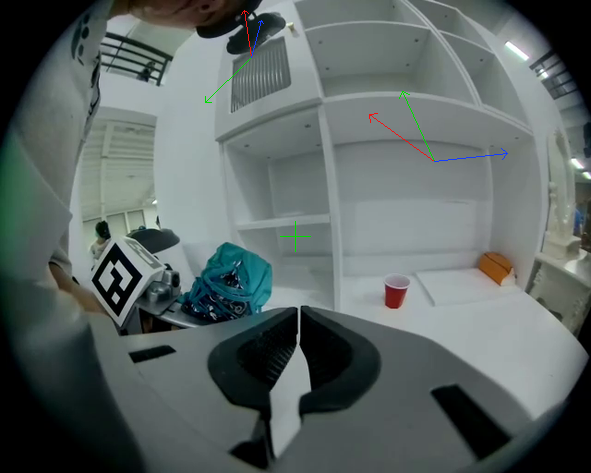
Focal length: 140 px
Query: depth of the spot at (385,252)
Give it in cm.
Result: 51.1 centimeters
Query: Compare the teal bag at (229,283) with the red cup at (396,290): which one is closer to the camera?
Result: The teal bag
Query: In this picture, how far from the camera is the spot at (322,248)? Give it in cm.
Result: 59.8 centimeters
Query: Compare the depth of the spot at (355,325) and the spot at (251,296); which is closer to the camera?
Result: The spot at (355,325)
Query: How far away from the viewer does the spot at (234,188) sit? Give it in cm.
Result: 39.2 centimeters
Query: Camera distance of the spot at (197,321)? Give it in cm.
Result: 11.4 centimeters
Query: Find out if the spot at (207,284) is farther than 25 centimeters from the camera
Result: No
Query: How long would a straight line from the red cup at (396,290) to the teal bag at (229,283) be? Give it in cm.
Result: 38.8 centimeters
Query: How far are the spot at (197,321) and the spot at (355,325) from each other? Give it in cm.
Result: 14.9 centimeters
